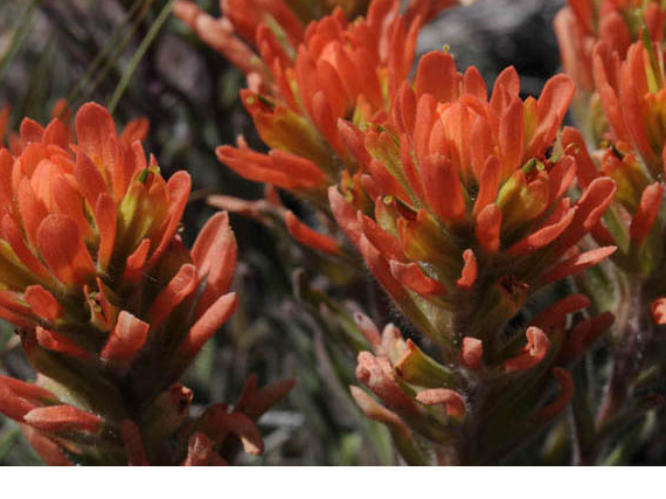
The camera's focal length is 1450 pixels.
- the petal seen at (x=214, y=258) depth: 244 millimeters
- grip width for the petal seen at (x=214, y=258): 8 millimeters
